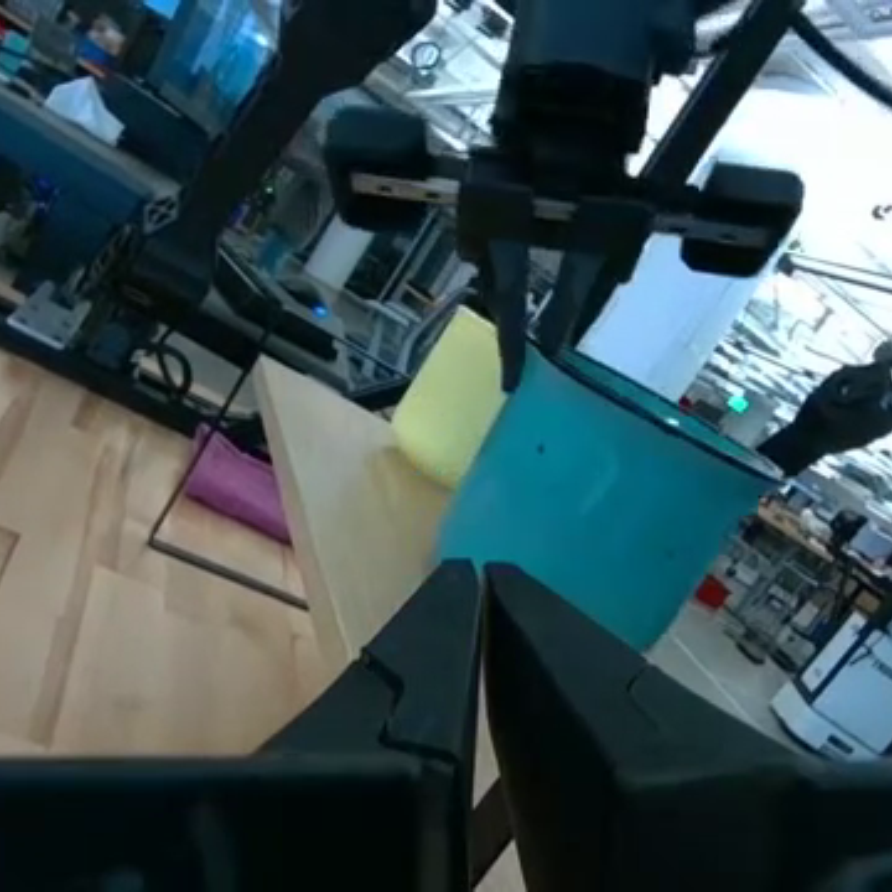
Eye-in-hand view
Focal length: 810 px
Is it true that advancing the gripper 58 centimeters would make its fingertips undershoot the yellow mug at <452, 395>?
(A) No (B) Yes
A
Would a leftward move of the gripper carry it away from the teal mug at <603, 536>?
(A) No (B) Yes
B
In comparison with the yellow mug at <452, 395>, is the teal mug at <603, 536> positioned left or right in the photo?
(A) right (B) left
A
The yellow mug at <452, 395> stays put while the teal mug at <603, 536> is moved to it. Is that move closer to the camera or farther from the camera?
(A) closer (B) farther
B
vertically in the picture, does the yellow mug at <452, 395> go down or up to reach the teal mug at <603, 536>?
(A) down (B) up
A
